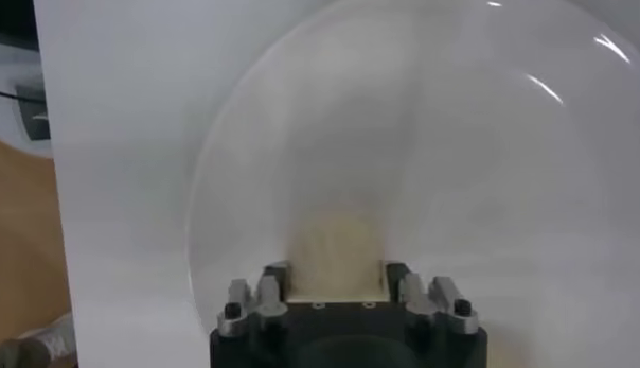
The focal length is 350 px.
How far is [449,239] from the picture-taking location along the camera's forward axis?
0.744 ft

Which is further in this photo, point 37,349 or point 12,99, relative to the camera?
point 37,349

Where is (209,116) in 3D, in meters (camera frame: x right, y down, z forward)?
(-0.073, -0.045, 0.232)

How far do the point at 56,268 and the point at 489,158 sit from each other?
1222 millimetres

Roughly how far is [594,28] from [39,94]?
0.95m

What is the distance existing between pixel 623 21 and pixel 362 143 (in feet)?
0.58

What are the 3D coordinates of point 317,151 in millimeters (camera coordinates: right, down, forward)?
(-2, -21, 224)

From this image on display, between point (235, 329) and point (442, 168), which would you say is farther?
point (442, 168)

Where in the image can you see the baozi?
(340,244)

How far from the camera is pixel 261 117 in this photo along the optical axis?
216mm

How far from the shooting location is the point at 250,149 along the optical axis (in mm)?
219

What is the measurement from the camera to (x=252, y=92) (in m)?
0.21

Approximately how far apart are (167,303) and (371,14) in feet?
0.75

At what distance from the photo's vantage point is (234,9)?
227 mm

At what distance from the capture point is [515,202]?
22.3cm

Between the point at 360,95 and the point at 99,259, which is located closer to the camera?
the point at 360,95

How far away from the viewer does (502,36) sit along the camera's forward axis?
0.21 meters

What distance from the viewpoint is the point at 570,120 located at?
21.6 centimetres
